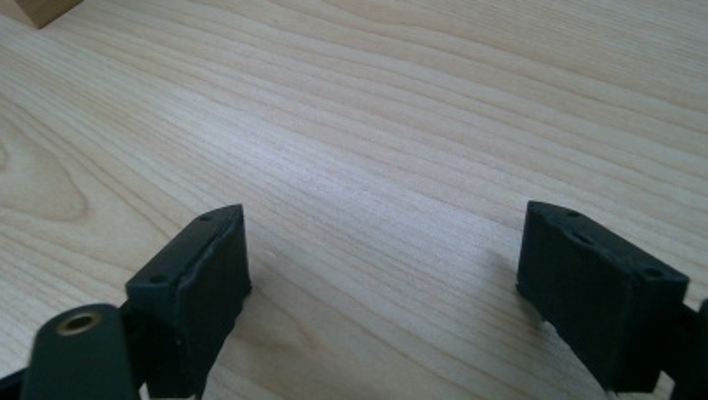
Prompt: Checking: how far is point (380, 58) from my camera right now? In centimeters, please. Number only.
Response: 14.6

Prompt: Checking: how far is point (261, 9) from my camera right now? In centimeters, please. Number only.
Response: 16.2

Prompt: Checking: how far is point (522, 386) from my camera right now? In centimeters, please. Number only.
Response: 9.1

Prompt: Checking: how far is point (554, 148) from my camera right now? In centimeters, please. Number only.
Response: 12.6

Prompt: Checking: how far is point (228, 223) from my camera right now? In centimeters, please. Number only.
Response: 7.9

